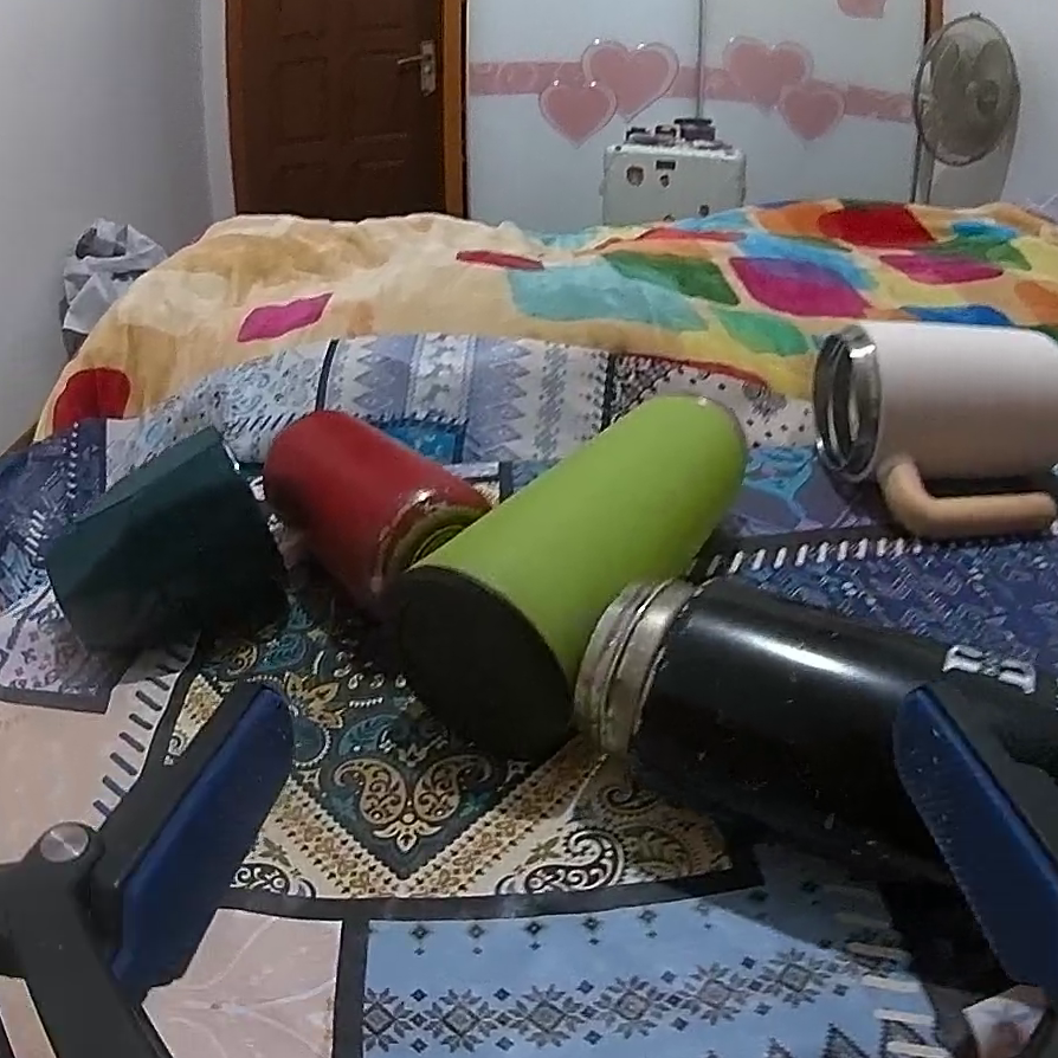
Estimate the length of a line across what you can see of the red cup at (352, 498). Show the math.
Physical span ≈ 5.5 cm
Edge pixels: (305, 541), (409, 448)
Span in the image = √((409 - 305)² + (541 - 448)²) = 140 px
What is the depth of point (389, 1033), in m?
0.128
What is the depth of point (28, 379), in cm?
129.1
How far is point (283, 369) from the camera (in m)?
0.557
